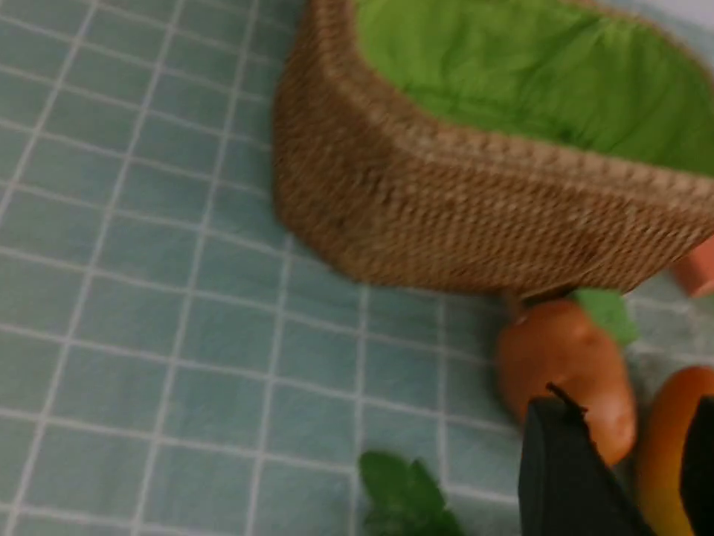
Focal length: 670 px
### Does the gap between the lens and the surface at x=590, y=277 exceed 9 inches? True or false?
True.

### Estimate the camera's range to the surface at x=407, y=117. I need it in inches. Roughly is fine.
Approximately 12 inches.

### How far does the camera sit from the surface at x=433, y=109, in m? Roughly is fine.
Approximately 0.48 metres.

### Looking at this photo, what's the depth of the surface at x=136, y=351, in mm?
Approximately 329 millimetres.

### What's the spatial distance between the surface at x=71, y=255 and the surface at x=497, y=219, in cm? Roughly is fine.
Approximately 22 centimetres.

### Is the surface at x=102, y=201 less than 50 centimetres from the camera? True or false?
True.

